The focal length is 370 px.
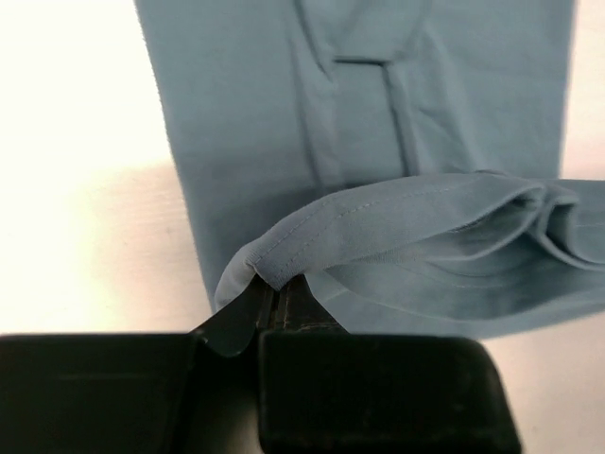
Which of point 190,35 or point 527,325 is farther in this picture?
point 527,325

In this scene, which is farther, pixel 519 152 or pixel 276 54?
pixel 519 152

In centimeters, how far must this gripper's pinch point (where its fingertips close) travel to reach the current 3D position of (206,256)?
10.5

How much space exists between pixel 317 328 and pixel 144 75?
186 mm

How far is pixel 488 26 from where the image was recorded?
23.1cm

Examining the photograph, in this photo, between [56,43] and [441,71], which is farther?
[441,71]

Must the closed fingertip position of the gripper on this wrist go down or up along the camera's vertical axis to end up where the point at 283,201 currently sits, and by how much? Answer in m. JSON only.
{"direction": "up", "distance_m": 0.035}

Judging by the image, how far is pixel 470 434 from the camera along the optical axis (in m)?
0.029

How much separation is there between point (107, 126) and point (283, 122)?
10.1 cm

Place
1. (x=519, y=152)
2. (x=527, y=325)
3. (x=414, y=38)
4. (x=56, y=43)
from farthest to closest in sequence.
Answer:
(x=527, y=325) → (x=519, y=152) → (x=414, y=38) → (x=56, y=43)

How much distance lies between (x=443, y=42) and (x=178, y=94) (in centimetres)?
16.5

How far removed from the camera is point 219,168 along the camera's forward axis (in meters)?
0.227

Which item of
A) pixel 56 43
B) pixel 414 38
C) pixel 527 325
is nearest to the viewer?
pixel 56 43

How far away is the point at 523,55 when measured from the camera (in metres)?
0.240

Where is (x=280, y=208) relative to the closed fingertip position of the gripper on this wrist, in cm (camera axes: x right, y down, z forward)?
(-0.4, -3.1, 9.1)

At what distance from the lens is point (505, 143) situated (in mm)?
256

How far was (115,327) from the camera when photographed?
9.67 inches

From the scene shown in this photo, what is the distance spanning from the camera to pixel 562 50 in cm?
24.4

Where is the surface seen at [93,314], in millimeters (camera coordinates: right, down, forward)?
(-131, 54, 238)

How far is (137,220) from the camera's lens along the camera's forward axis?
0.227 metres

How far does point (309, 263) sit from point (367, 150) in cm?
13.6

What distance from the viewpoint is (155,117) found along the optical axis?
8.36 inches

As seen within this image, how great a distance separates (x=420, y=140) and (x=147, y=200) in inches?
7.00

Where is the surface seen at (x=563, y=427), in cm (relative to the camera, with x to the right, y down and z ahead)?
(25.5, 18.6, 34.8)

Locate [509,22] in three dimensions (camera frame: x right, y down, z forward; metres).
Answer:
(0.136, -0.132, 0.233)

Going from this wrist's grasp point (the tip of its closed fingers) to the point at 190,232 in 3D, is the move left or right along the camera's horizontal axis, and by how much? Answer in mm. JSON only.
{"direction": "left", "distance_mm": 61}

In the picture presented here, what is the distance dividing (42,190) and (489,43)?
0.944ft
